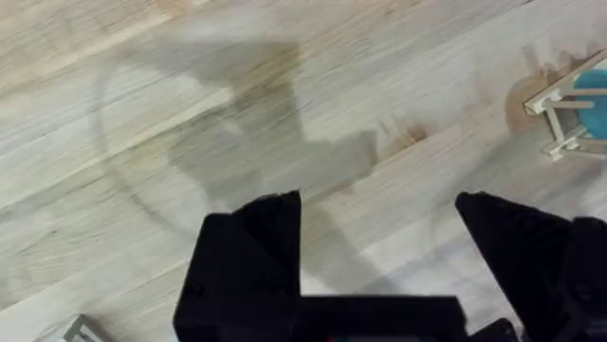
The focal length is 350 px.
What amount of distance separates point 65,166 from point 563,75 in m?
0.577

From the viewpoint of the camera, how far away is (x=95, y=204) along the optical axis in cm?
35.8

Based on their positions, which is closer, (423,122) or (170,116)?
(170,116)

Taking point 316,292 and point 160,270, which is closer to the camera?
point 160,270

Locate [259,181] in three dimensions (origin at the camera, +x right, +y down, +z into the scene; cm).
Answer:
(-4.6, 0.8, 38.5)

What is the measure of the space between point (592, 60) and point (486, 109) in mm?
152

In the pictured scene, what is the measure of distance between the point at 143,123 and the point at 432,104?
31.9cm

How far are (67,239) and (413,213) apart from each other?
1.279 ft

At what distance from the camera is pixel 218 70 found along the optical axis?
35.4 centimetres

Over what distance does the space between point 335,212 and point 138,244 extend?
0.726 feet

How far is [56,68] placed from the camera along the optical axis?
1.076ft

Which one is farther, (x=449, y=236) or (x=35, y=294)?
(x=449, y=236)

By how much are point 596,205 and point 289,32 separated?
0.473m

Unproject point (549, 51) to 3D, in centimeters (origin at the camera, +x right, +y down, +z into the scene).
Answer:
(30.0, -14.8, 41.6)

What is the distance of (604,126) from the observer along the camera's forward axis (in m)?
0.381

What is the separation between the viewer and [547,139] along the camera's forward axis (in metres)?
0.433

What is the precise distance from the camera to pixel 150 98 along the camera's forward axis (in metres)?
0.348

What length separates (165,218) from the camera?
374mm

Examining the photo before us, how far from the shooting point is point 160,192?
0.368 metres

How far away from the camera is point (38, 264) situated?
0.360 metres

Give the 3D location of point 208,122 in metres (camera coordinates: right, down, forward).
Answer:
(-0.097, -0.055, 0.362)
